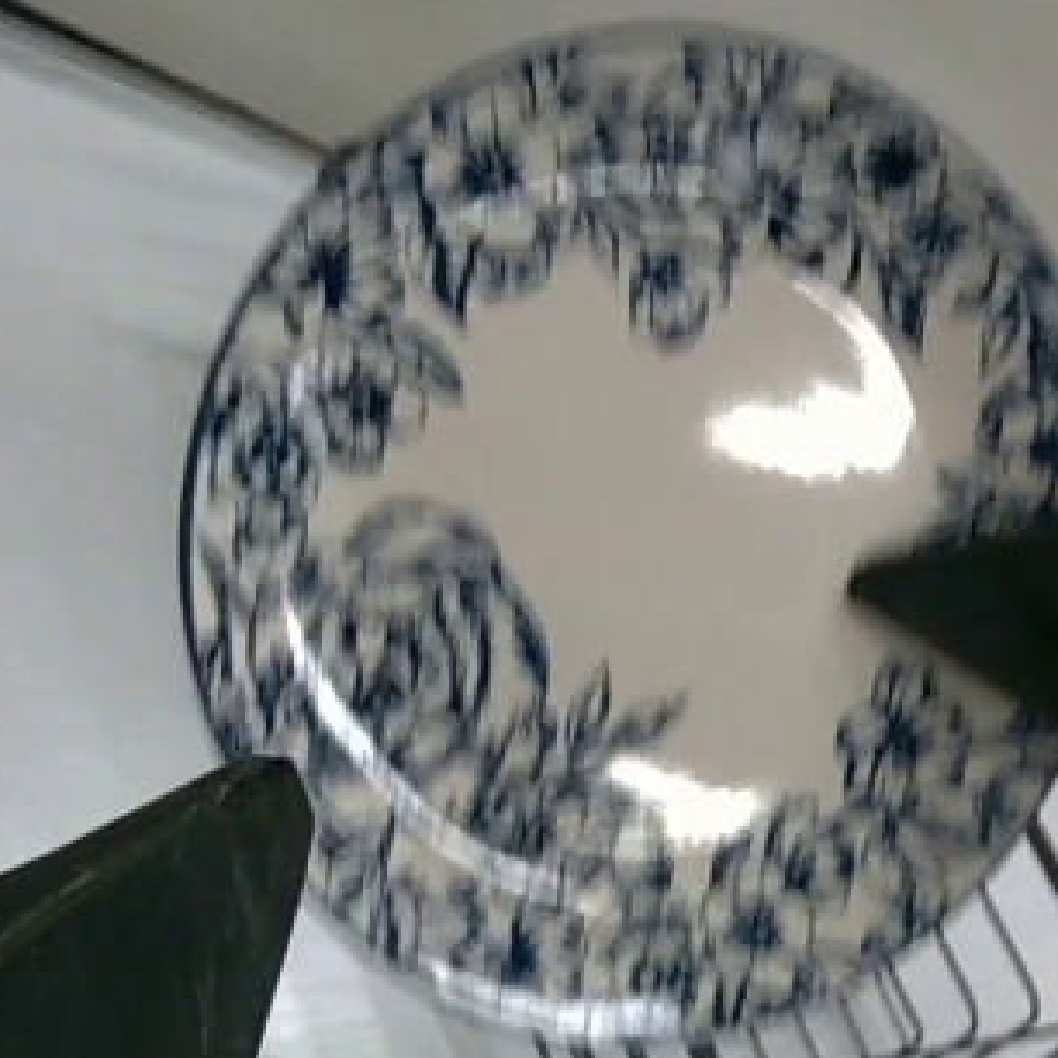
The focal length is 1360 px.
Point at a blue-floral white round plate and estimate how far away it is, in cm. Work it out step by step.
Position in the image: (658, 326)
Edges: (552, 1036), (725, 37)
Span in pixels = sqrt((725 - 552)^2 + (1036 - 37)^2) = 1014 px
Actual span ≈ 21.0 cm
Depth = focal length * actual span / span in pixels = 1360 * 21.0 / 1014 = 28.2 cm
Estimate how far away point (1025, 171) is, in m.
0.848
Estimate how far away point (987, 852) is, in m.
0.319
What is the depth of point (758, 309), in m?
0.303
